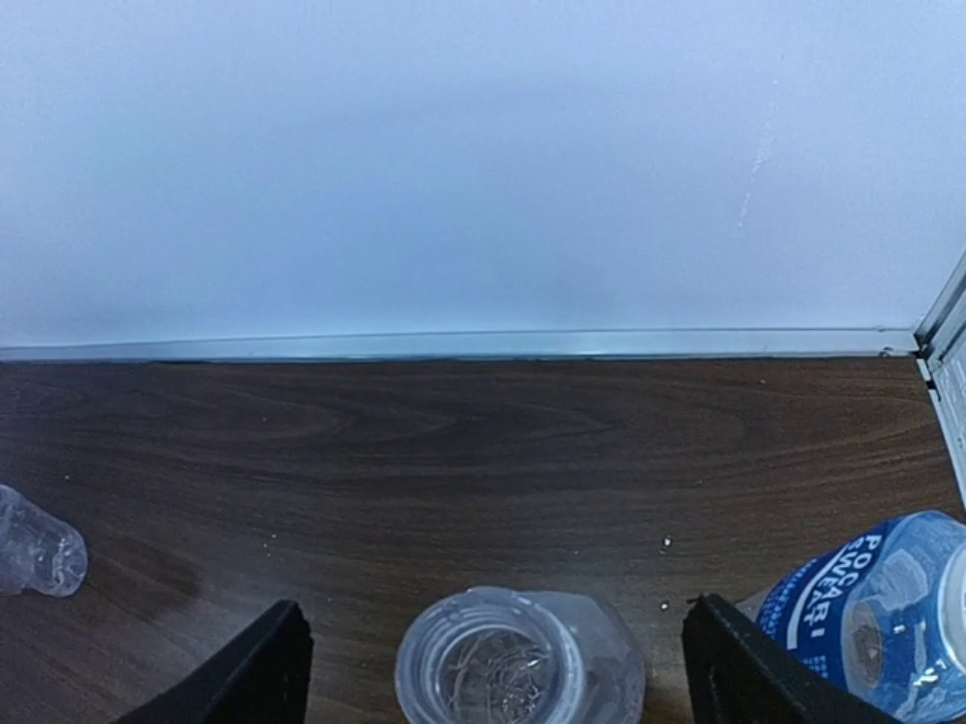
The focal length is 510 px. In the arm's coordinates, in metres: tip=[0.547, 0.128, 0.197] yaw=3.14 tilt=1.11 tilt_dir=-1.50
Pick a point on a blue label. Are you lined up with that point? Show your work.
Blue label: pixel (803, 610)
Going straight down, the gripper lands at: (498, 633)
Error right in the image ≈ 0.078 m
Error up in the image ≈ 0.000 m
Image right, in the arm's axes = (cos(yaw), sin(yaw)) = (cos(3.14), sin(3.14)) = (-1.000, 0.002)
Image up, in the arm's axes = (-sin(yaw), cos(yaw)) = (-0.002, -1.000)
Move = error right × image right + error up × image up = 0.078 × (-1.000, 0.002) + 0.000 × (-0.002, -1.000) = (-0.078, 0.000) m
Target = tip + move = (0.547, 0.128) + (-0.078, 0.000) = (0.469, 0.128) m
Length of the move = √((-0.078)² + 0.000²) = 0.078 m
Lined up (within 0.02 m)? 0.078 ≥ 0.02, so no
